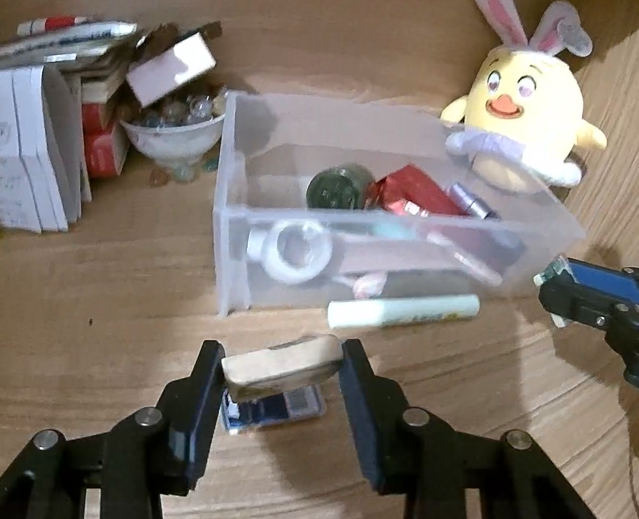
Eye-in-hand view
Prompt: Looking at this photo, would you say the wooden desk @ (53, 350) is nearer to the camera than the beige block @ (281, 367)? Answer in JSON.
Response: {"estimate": false}

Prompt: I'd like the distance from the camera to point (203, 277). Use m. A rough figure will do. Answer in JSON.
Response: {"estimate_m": 0.22}

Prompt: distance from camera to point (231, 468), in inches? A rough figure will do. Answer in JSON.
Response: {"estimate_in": 6}

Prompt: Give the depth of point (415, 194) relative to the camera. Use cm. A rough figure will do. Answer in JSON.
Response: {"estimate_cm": 28}

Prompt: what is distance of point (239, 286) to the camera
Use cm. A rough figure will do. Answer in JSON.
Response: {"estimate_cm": 19}

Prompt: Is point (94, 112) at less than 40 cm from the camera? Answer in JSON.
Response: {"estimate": true}

